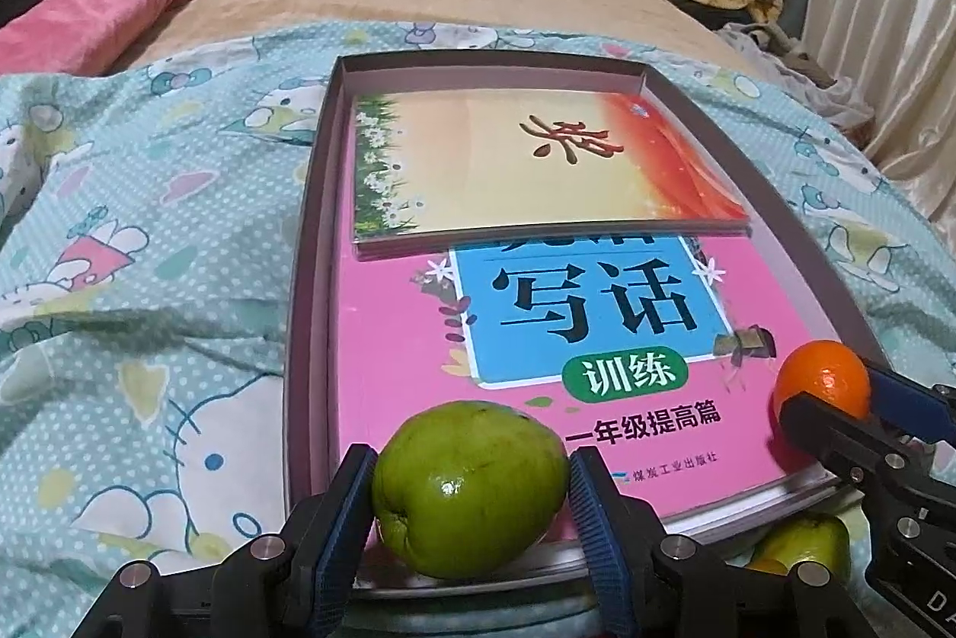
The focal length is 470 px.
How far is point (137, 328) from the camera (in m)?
0.15
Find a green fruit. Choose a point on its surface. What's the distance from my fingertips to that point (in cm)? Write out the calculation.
Where the fingertips would meet: pixel (477, 458), depth ≈ 13.1 cm
Green fruit: pixel (469, 489), depth ≈ 9.3 cm
Forward = object depth - fingertip depth = 9.3 - 13.1 = -3.8 cm
Right of the fingertips ≈ -0.2 cm
Down from the fingertips ≈ -0.3 cm
Total distance = sqrt(forward^2 + right^2 + down^2) = sqrt((-3.8)^2 + (-0.2)^2 + (-0.3)^2) = 3.8 cm
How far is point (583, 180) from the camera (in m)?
0.22
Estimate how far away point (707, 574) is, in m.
0.06
